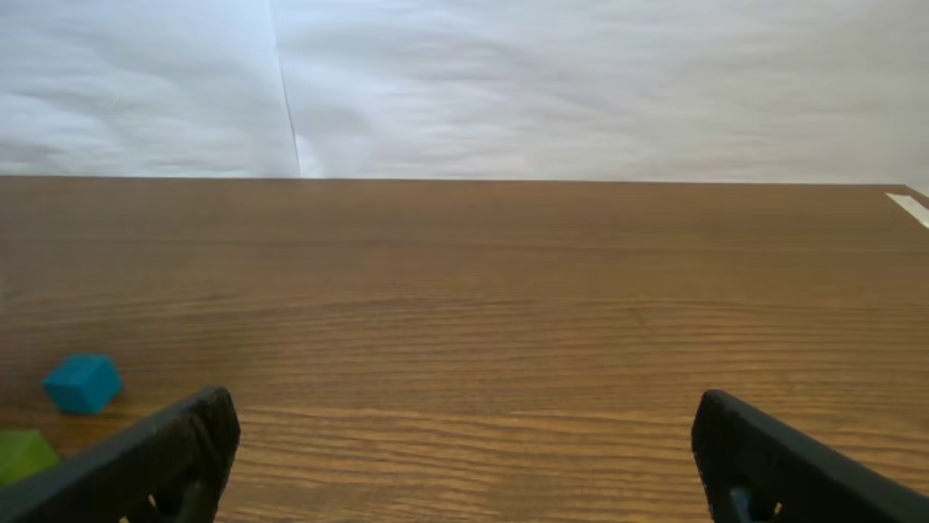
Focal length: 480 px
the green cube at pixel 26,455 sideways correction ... 0.240 m left
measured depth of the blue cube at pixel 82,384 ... 0.300 m
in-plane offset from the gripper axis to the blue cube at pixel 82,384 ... 0.245 m left and 0.134 m down
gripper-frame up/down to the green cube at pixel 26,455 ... 0.139 m down
